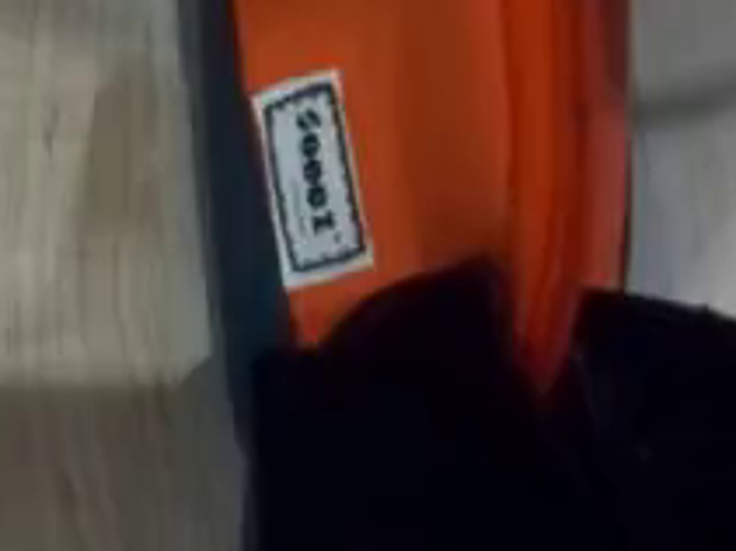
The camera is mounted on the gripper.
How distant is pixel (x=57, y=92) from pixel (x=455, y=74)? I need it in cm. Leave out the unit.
10.7

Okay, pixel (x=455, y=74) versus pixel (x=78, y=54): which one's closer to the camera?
pixel (x=455, y=74)

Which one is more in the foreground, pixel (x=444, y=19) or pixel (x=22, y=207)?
pixel (x=444, y=19)

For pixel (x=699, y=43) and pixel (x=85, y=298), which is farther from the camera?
pixel (x=699, y=43)

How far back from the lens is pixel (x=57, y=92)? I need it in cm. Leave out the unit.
26.5

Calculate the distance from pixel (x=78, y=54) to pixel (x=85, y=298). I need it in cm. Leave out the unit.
5.4

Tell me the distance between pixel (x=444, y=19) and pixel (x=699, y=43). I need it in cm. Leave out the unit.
13.4

